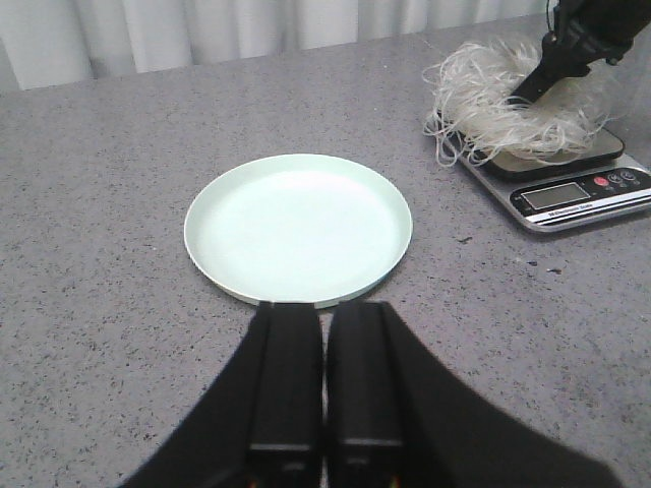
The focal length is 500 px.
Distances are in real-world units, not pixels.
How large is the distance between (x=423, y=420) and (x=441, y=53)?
71.5 centimetres

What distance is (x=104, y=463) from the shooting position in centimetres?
27.8

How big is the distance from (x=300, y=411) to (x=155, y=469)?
0.023 metres

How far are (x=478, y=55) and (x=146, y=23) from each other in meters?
0.415

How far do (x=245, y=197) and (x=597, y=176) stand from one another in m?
0.313

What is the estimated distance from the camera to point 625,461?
27.7cm

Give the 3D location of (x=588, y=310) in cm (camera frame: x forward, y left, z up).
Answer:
(35.8, -18.6, -6.3)

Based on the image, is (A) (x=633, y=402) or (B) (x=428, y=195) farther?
(B) (x=428, y=195)

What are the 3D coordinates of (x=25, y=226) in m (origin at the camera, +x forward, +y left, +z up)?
(0.429, 0.256, -0.004)

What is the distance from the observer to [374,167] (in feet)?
1.627

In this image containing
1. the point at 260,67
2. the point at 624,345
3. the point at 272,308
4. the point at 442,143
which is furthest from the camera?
the point at 260,67

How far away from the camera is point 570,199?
1.379 feet

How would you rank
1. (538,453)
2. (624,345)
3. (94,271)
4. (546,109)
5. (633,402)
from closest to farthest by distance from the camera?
1. (538,453)
2. (633,402)
3. (624,345)
4. (94,271)
5. (546,109)

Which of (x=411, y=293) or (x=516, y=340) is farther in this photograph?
(x=411, y=293)

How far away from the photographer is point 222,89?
0.627 meters

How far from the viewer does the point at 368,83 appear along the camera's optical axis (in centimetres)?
64.2

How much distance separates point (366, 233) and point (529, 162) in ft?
0.520

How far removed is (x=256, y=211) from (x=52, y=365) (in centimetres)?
19.0

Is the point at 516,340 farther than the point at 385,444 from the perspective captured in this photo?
Yes

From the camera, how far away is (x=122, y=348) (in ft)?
1.097

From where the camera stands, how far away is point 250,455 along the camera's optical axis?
0.235 feet

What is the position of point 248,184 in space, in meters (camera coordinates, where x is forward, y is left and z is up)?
(0.460, 0.072, 0.034)

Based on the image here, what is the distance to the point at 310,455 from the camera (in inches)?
2.88
